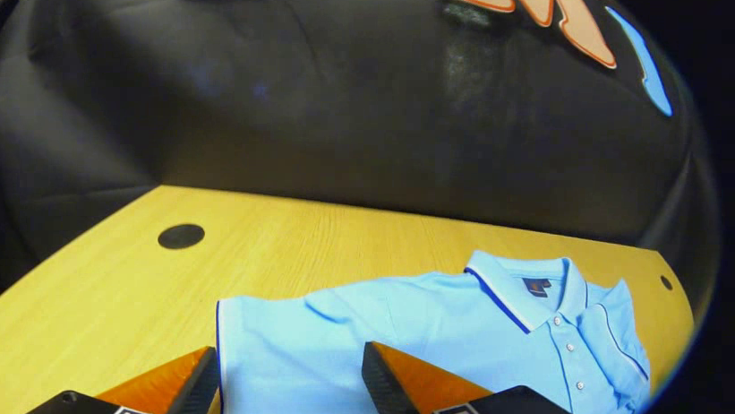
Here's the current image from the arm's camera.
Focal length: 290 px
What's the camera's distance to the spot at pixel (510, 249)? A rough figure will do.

Roughly 31 cm

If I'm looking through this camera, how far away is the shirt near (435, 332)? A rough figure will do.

Roughly 18 cm

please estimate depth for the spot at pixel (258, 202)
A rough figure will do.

Roughly 33 cm

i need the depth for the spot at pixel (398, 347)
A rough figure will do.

Roughly 17 cm

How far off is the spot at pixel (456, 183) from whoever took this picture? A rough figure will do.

Roughly 34 cm

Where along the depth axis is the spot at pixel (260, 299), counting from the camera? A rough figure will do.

Roughly 18 cm

